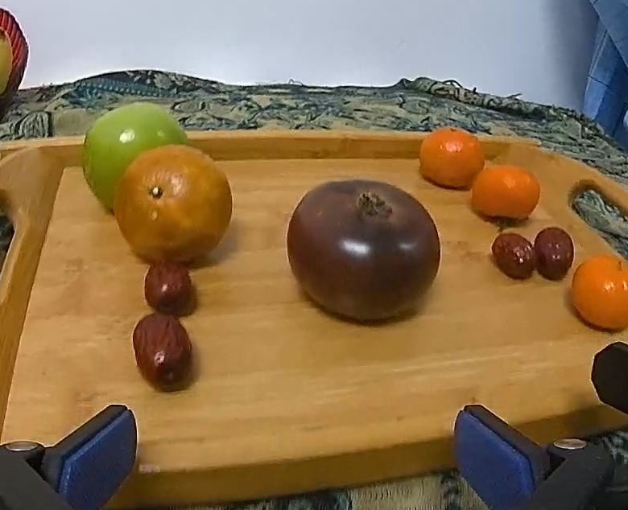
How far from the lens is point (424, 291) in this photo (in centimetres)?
25.2

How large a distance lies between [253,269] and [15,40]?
388 millimetres

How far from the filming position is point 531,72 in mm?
820

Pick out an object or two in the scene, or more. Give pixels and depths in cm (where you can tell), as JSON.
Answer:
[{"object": "green apple", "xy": [130, 147]}, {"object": "wooden tray", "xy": [343, 405], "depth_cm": 21.4}, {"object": "dark purple round fruit", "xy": [363, 252], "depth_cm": 23.6}]

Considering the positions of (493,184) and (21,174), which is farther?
(493,184)

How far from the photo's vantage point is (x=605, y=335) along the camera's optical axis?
26.3cm

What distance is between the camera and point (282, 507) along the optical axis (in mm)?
186

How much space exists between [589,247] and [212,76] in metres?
0.532

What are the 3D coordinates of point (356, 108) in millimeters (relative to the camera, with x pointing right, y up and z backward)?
(40, 139, -560)

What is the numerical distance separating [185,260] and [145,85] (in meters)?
0.355

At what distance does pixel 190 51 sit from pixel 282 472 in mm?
629

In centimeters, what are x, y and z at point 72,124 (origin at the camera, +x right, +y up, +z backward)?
(-18.2, 10.0, -42.4)

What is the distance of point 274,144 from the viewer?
15.16 inches

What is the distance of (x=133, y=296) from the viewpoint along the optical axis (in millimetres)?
255

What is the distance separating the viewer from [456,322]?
0.857 ft

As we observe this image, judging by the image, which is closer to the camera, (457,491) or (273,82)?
(457,491)

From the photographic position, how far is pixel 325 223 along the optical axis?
0.242 m
